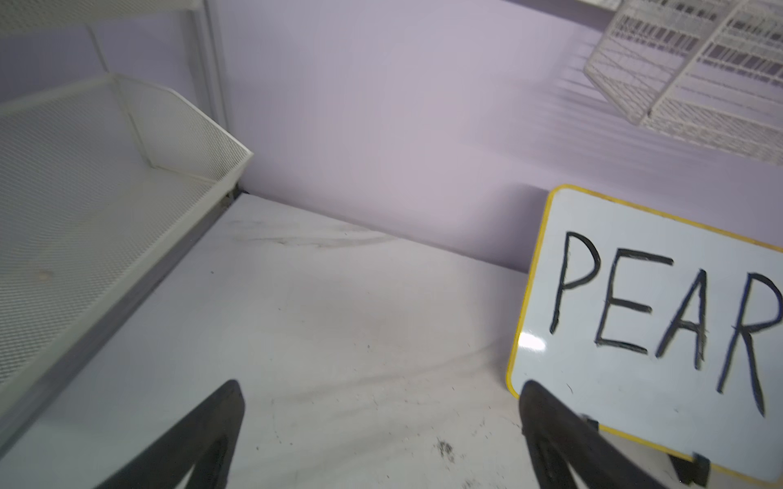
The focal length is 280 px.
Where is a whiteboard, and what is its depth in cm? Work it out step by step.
Location: (678, 272)
Opposite edges: (634, 436), (698, 224)
Apparent size = √((698 − 634)² + (436 − 224)²) = 221 px
Real size ≈ 27.5 cm
Depth = focal length × real size ÷ apparent size = 280 × 27.5 ÷ 221 = 34.8 cm
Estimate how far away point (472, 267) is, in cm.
52.5
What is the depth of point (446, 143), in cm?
44.1
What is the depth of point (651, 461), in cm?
35.5
